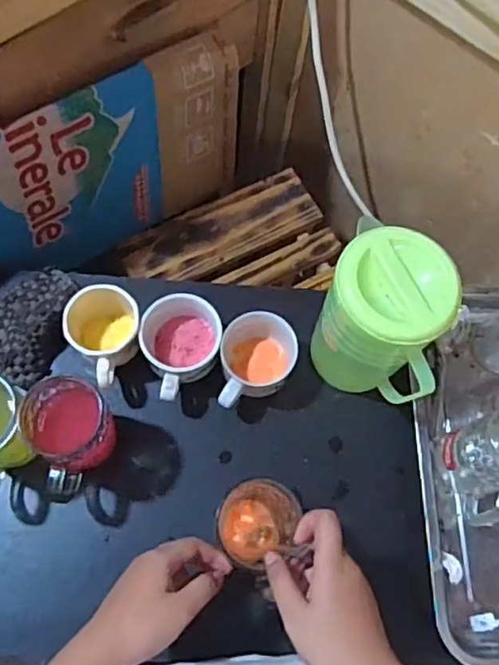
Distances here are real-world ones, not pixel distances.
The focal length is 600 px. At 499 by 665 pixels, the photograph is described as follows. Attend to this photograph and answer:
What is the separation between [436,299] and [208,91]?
0.44 m

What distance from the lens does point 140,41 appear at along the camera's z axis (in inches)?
27.57

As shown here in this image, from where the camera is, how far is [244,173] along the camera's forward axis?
112.9 cm

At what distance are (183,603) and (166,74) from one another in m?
0.57

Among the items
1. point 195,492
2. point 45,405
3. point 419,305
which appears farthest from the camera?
point 195,492

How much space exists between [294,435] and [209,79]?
45.0 cm

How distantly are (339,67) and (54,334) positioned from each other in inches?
21.51

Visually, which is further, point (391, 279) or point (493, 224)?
point (493, 224)

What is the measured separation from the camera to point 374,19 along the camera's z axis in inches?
29.37

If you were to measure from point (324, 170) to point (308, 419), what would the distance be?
51.7cm

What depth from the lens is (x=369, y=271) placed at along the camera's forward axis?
20.72 inches

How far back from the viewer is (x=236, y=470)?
65.7 centimetres

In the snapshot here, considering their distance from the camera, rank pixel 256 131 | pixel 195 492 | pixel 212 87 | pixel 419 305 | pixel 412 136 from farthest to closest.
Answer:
pixel 256 131 → pixel 412 136 → pixel 212 87 → pixel 195 492 → pixel 419 305

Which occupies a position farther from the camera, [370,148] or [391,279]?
[370,148]

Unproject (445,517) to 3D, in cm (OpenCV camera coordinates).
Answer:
(20.7, 19.3, 64.9)

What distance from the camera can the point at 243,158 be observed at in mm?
1109

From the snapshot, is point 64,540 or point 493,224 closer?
point 64,540

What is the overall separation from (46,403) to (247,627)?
0.29m

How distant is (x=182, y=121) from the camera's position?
77.8 cm

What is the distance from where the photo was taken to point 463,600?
61.6 cm

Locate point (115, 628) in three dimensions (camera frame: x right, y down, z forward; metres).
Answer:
(-0.100, 0.218, 0.464)

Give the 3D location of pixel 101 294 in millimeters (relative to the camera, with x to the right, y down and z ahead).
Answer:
(-167, -44, 675)

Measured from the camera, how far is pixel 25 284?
0.69m
